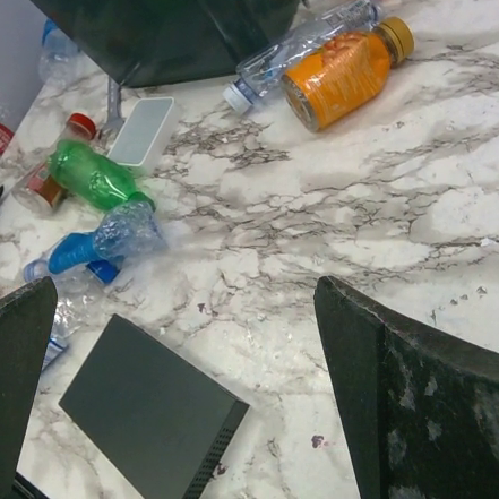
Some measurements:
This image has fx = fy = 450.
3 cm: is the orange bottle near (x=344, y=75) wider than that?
yes
